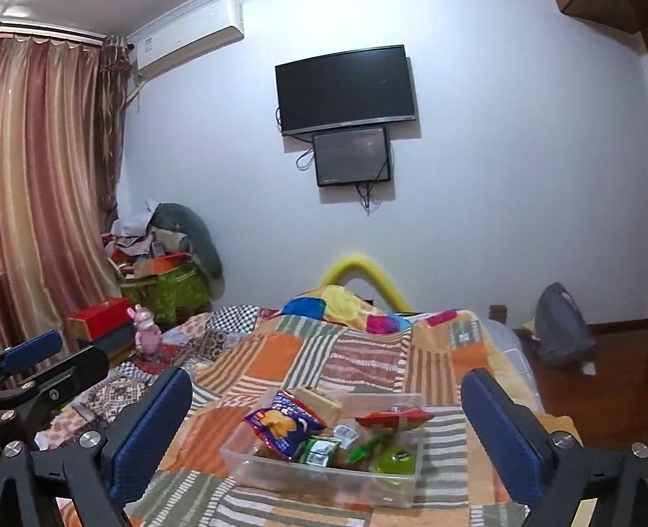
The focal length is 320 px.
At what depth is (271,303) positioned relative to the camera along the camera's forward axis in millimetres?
2012

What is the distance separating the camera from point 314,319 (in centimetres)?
99.7

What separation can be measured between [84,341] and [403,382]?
119.6 cm

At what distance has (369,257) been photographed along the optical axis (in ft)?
5.863

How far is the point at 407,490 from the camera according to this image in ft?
0.942

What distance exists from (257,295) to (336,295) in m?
1.038

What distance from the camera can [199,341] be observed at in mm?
1260

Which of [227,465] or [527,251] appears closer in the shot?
[227,465]

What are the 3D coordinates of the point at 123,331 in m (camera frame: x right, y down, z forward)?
(-0.847, 0.275, 1.147)

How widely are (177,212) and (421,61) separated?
169.0 centimetres

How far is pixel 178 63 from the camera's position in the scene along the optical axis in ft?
5.828

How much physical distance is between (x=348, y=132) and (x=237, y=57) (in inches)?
36.03

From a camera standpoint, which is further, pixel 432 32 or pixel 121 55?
pixel 121 55

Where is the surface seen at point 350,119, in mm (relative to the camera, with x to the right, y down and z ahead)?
(137, -748, 1549)

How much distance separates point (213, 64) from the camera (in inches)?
67.71

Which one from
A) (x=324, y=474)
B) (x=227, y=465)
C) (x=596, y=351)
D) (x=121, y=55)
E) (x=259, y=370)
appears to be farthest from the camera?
(x=121, y=55)

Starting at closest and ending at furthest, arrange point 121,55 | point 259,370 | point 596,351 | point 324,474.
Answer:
point 324,474 → point 259,370 → point 596,351 → point 121,55

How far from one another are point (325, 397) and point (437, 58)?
1.730 m

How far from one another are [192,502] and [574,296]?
2.061 m

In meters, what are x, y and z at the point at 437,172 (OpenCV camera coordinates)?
(0.590, -0.483, 1.573)

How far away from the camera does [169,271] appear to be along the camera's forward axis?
1.722 metres

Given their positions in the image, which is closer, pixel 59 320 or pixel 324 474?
pixel 324 474

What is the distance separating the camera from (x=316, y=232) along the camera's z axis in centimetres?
182.6
